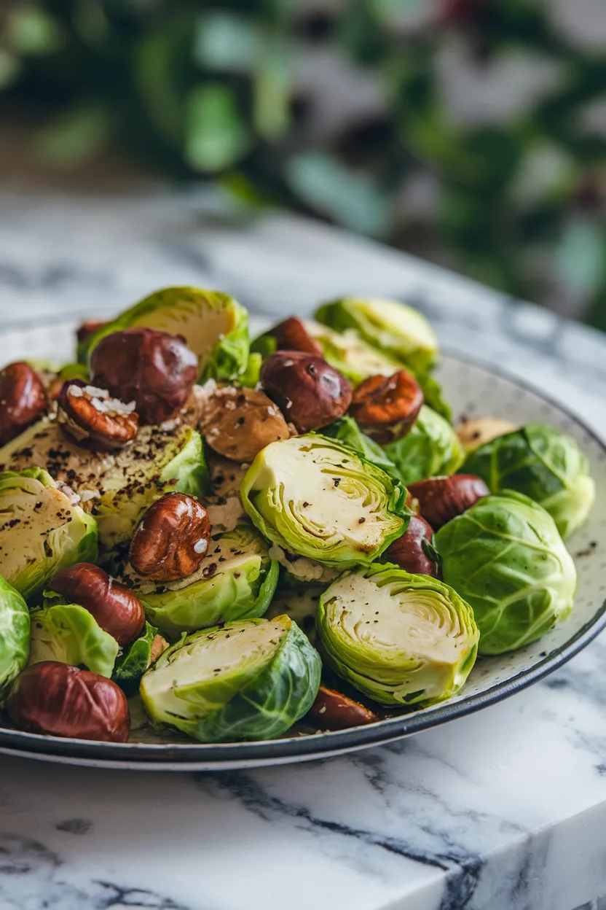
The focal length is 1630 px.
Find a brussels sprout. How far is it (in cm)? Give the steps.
Location: (234, 682)
Endpoints: (143, 700), (320, 663)
Span in the image = sqrt((320 - 143)^2 + (700 - 663)^2) = 181 px
Physical span: about 3.9 cm
Depth = focal length * physical span / span in the image = 1630 * 3.9 / 181 = 35.1 cm
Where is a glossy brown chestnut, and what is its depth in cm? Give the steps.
Location: (68, 704)
Endpoints: (11, 690), (129, 717)
Span in the image = sqrt((129 - 11)^2 + (717 - 690)^2) = 121 px
Physical span: about 2.5 cm
Depth = focal length * physical span / span in the image = 1630 * 2.5 / 121 = 33.7 cm
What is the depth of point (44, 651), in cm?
36.3
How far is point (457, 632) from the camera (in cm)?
36.7
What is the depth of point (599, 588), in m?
0.408
